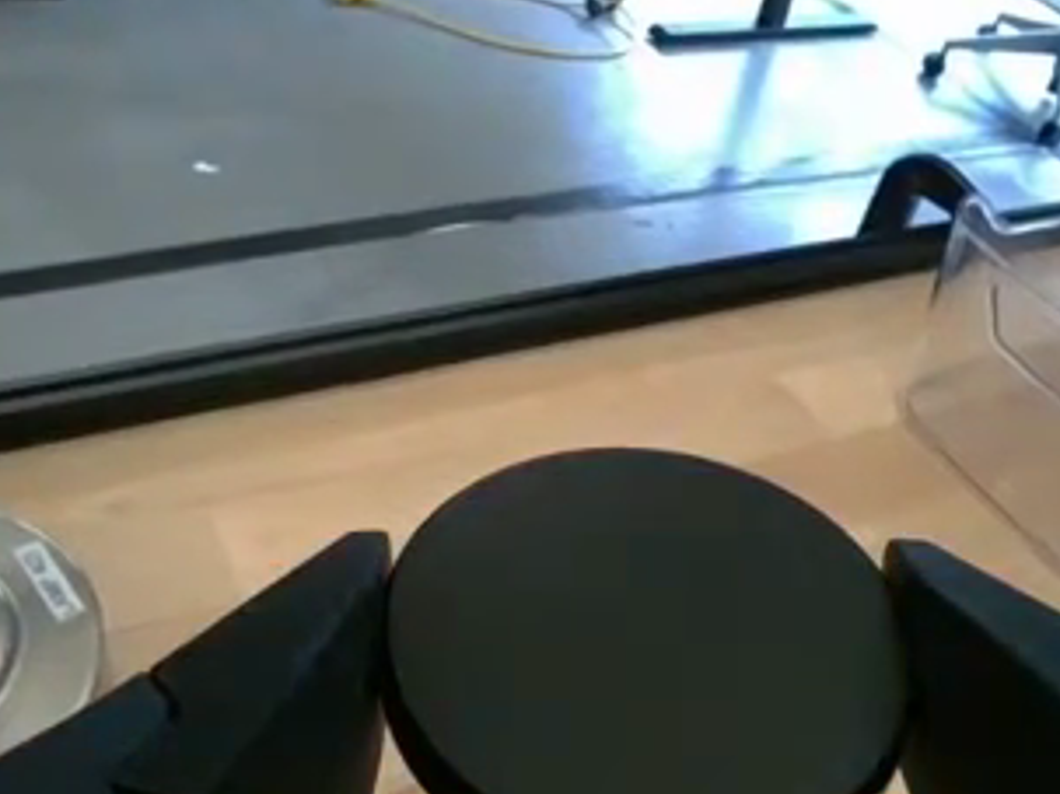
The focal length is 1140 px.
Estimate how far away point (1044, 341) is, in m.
0.51
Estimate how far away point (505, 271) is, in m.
2.12
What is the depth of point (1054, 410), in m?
0.53
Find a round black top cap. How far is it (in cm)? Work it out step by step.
Pixel: (641, 704)
Edges: (390, 666), (904, 684)
Apparent span = sqrt((904 - 390)**2 + (684 - 666)**2) = 514 px
True span ~ 4.2 cm
Depth = focal length * true span / apparent span = 1140 * 4.2 / 514 = 9.3 cm
